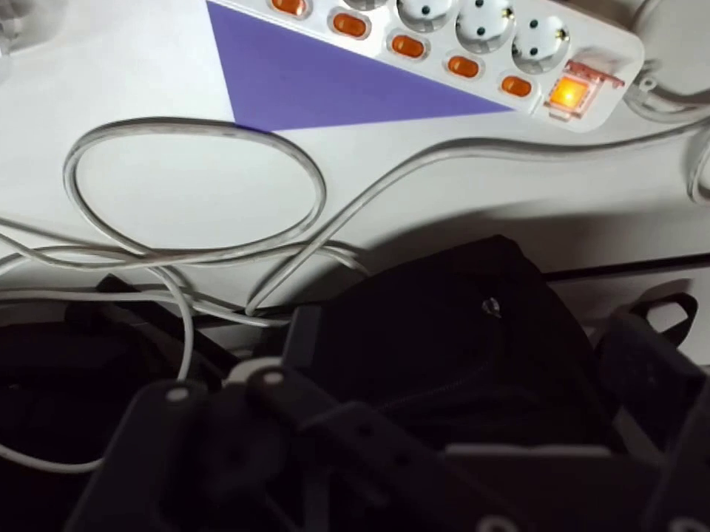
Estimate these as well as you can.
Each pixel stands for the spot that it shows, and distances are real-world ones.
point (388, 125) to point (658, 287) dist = 33.5cm
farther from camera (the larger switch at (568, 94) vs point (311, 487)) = the larger switch at (568, 94)
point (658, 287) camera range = 55.4cm
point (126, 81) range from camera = 42.8cm
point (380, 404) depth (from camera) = 40.8cm
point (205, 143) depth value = 45.9cm
